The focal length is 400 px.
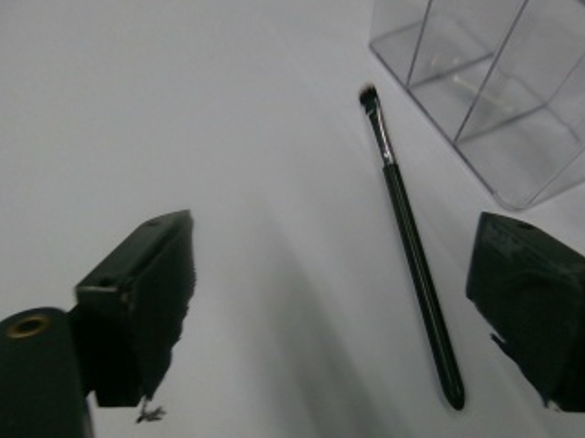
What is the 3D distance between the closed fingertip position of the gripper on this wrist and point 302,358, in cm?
6.1

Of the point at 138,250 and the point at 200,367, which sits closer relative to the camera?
the point at 138,250

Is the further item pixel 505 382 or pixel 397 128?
pixel 397 128

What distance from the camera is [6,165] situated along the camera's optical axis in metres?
0.200

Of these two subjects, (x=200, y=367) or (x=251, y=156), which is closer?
(x=200, y=367)

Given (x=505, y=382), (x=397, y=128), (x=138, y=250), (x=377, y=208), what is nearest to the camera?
(x=138, y=250)

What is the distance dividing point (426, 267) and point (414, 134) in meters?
0.072

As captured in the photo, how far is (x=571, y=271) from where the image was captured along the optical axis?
0.226 ft

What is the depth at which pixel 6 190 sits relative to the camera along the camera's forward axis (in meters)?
0.193

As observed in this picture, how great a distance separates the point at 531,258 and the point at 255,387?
107mm

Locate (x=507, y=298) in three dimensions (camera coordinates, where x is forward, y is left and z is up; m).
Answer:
(0.084, -0.046, -0.017)

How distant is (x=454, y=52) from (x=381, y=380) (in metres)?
0.140

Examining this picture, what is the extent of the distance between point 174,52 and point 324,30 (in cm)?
9.0

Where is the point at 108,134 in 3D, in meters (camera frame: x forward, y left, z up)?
(0.207, 0.096, 0.044)

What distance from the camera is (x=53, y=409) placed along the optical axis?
0.048 metres

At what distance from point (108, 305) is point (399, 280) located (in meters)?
0.124

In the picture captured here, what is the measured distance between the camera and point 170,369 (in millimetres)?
151

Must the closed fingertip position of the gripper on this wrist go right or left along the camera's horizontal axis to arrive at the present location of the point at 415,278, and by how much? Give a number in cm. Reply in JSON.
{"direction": "right", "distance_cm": 4.1}

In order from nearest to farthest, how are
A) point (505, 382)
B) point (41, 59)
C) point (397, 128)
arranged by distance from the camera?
1. point (505, 382)
2. point (397, 128)
3. point (41, 59)

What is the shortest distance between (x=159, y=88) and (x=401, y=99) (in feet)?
0.432

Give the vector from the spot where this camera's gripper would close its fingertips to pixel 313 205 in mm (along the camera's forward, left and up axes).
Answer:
(69, -1, 13)

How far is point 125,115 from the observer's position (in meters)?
0.212

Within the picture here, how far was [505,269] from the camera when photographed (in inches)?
3.33

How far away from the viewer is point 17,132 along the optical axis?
21.0cm

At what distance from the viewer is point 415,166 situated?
0.189 meters

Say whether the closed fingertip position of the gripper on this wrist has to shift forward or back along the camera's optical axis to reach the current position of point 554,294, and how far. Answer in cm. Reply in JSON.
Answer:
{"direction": "back", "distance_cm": 4.2}

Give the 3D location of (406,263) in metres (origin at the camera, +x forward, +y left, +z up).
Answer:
(0.167, -0.048, -0.019)
